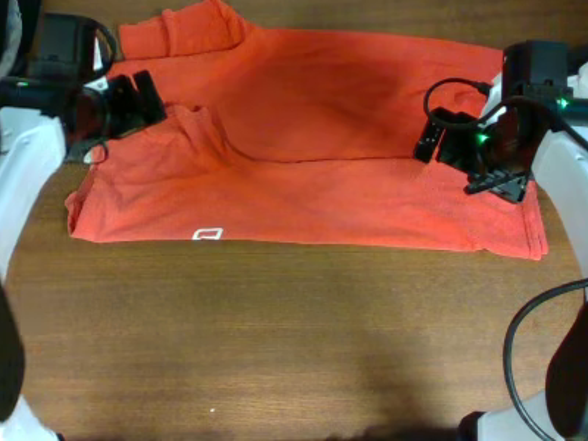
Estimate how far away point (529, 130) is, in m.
0.614
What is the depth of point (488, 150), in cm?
72.9
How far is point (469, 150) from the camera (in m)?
0.768
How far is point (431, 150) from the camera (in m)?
0.801
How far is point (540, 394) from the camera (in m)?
0.569
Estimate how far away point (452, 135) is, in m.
0.778
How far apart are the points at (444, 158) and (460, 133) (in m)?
0.036
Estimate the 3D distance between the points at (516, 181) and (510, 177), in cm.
0.9
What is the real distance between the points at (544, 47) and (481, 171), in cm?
15.9
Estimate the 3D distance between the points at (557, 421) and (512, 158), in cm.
28.7
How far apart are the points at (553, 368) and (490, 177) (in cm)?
31.5
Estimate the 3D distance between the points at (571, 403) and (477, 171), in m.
0.347
